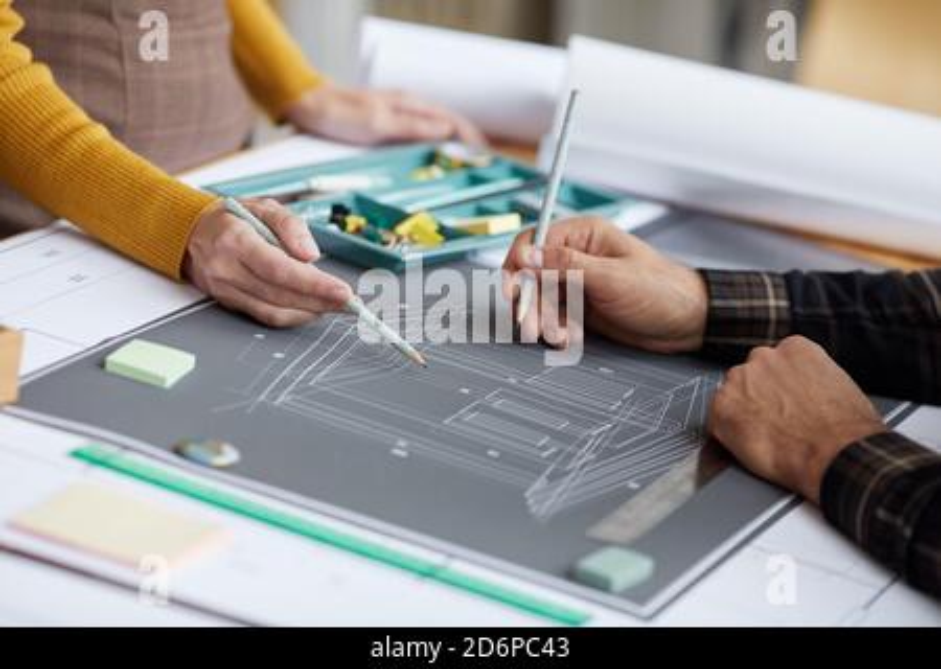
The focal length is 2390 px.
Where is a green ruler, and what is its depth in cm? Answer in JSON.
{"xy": [323, 534], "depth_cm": 137.1}
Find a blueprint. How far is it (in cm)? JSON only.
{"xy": [448, 440], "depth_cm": 149.8}
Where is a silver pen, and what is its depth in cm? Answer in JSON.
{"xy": [352, 302], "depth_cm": 162.9}
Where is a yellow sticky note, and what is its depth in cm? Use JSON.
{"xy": [118, 525], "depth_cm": 135.6}
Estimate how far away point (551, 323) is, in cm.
167.9
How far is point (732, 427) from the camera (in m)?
1.537
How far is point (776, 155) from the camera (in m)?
2.063
